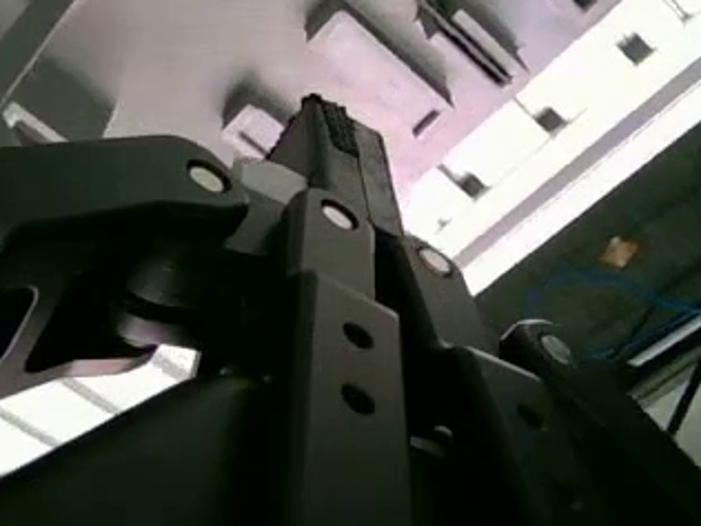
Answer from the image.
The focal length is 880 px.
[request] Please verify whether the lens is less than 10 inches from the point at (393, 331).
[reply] Yes
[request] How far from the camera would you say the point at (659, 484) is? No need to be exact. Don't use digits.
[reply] Four inches
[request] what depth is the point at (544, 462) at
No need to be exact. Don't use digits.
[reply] Four inches
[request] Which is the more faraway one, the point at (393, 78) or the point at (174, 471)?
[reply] The point at (393, 78)
